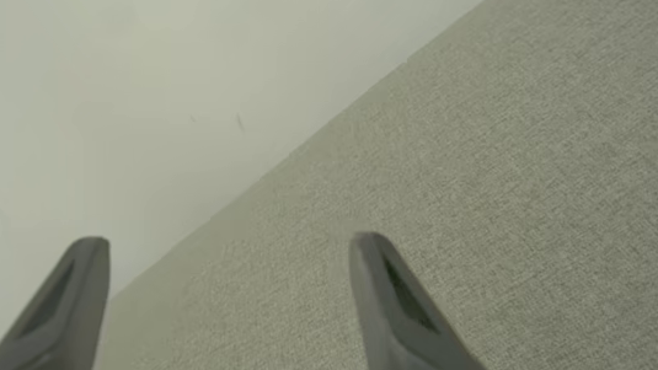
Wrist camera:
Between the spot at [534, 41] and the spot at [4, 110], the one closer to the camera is the spot at [534, 41].
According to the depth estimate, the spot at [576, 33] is 31.8 centimetres from the camera.
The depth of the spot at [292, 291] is 31.9 centimetres.
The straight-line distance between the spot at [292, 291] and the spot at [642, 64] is 19.1 centimetres.
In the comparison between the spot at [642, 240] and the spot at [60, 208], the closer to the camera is the spot at [642, 240].
